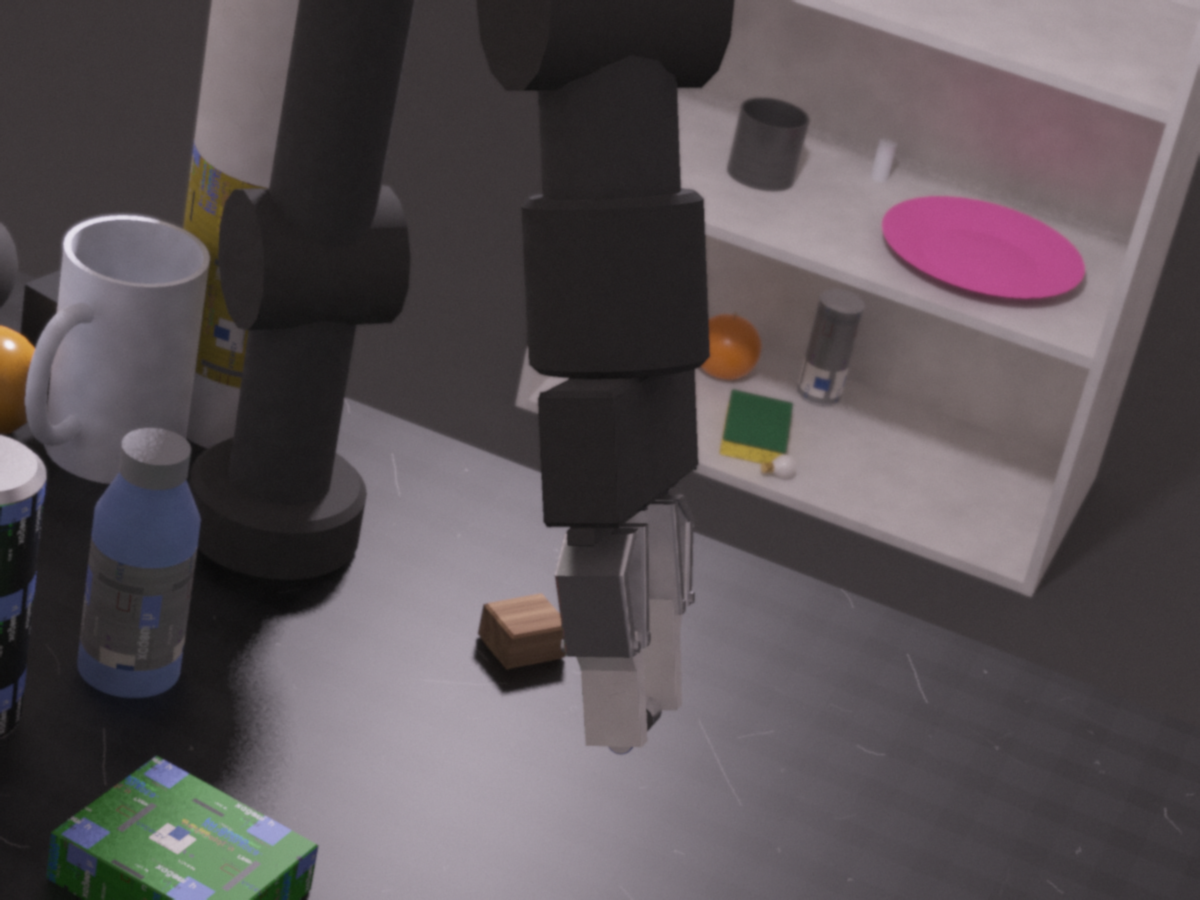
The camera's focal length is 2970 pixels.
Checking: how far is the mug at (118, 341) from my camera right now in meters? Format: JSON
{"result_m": 1.4}

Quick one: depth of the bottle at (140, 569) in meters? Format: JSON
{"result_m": 1.3}

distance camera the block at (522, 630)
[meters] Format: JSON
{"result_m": 1.4}

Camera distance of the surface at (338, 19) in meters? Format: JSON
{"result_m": 1.3}

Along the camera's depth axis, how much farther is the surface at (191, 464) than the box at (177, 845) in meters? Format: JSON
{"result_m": 0.3}

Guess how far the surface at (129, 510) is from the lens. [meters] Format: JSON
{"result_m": 1.3}

